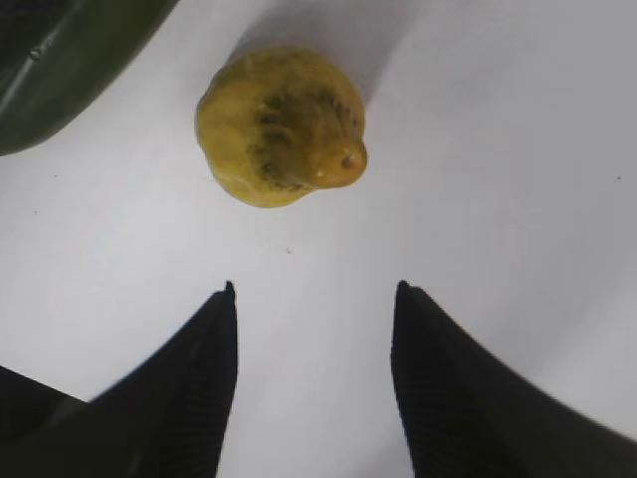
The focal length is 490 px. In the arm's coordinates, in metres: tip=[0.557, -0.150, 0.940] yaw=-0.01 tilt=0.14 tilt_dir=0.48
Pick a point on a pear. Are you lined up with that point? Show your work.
Pear: at (283, 124)
Where the gripper would land: (285, 203)
Offset right in the image: about 0.000 m
Offset up in the image: about 0.034 m
Image right, in the arm's axes = (cos(yaw), sin(yaw)) = (cos(-0.01), sin(-0.01)) = (1.000, -0.010)
Image up, in the arm's axes = (-sin(yaw), cos(yaw)) = (0.010, 1.000)
Move = offset right * image right + offset up * image up = 0.000 * (1.000, -0.010) + 0.034 * (0.010, 1.000) = (0.000, 0.034) m
Target = tip + move = (0.557, -0.150) + (0.000, 0.034) = (0.557, -0.116) m
Distance to move = sqrt(0.000^2 + 0.034^2) = 0.034 m
Lined up (within 0.02 m)? 0.034 >= 0.02, so no
